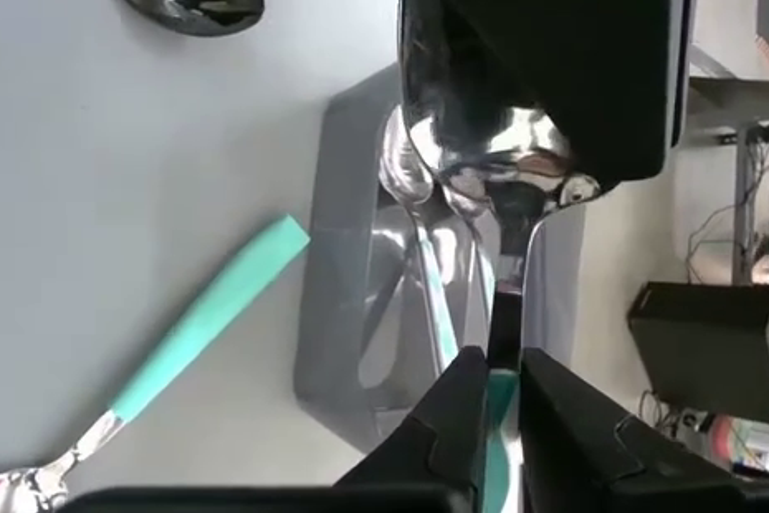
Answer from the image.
Tell me whether the thin handle near <503, 358> is left or right of the dark grey bin near <349, 239> in the image. Right.
Measured from the camera, is the teal handle near <207, 328> closer or farther than the thin handle near <503, 358>? Farther.
Judging by the photo, is the thin handle near <503, 358> more to the left or more to the right than the teal handle near <207, 328>? Right.
Quick one: is the silver-bowled spoon near <478, 156> farther from the lens than the dark grey bin near <349, 239>, or closer? Closer.
quick one: in the image, would the thin handle near <503, 358> go down or up to get to the silver-bowled spoon near <478, 156>? Up.
which way does the dark grey bin near <349, 239> move in the image to get to the thin handle near <503, 358>, up or down? Down.
